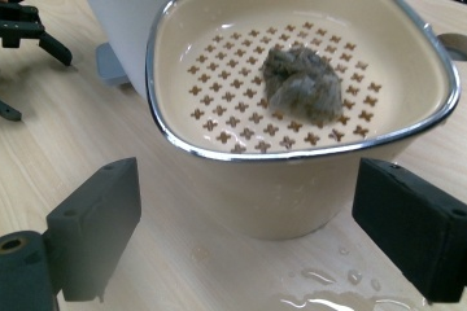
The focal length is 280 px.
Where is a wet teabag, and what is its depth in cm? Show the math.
Location: (301, 78)
Endpoints: (266, 87), (339, 81)
Span in pixels = √((339 - 266)² + (87 - 81)²) = 73 px
Real span ≈ 3.8 cm
Depth = focal length · real span / span in pixels = 280 · 3.8 / 73 = 14.6 cm
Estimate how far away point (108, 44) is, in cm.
32.4
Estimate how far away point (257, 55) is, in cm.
18.2
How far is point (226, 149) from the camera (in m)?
0.145
